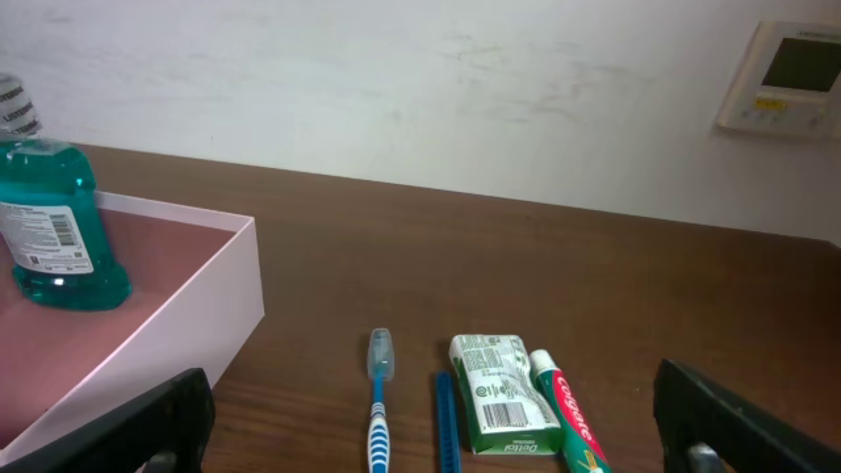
Prompt: Suppose the toothbrush seen at 381,352 stays put and the teal bottle seen at 68,273 is blown away from it. Would the teal bottle seen at 68,273 drift to the right in the photo?
Response: no

Prompt: Viewing this photo on a small screen that starts at the top and scrolls down, which of the teal bottle seen at 68,273 or the toothpaste tube seen at 580,447 comes into view last?
Response: the toothpaste tube

Prompt: If something were placed exactly halfway between the toothbrush seen at 381,352 and the teal bottle seen at 68,273, would it appear to the left of the toothbrush seen at 381,352?
Response: yes

Prompt: If the toothpaste tube seen at 580,447 were pushed directly toward the centre of the photo, which way would it move in the image, right or left?
Response: left

Prompt: If a pointer moved straight across the picture from right to left, would it pass the toothpaste tube seen at 580,447 before the blue comb seen at 444,400?
Response: yes

